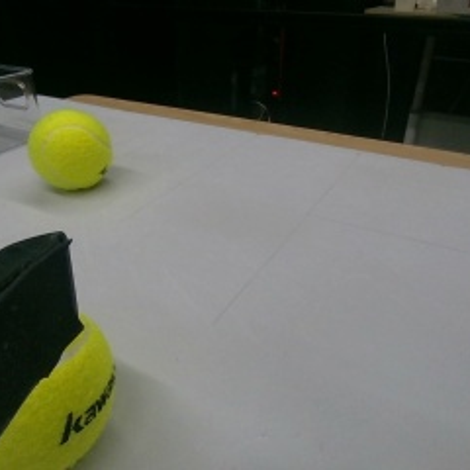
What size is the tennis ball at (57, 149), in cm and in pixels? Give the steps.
Actual span ≈ 6.2 cm
Endpoints: (28, 149), (110, 149)
Apparent span = 110 − 28 = 82 px
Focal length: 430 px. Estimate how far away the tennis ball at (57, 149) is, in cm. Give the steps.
Distance = focal length × actual span ÷ apparent span = 430 × 6.2 ÷ 82 = 32.5 cm
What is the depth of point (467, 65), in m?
1.435
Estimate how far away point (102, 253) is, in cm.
28.3
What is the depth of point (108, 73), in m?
1.372
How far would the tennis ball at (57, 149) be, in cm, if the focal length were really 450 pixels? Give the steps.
Distance = focal length × actual span ÷ apparent span = 450 × 6.2 ÷ 82 = 34.0 cm
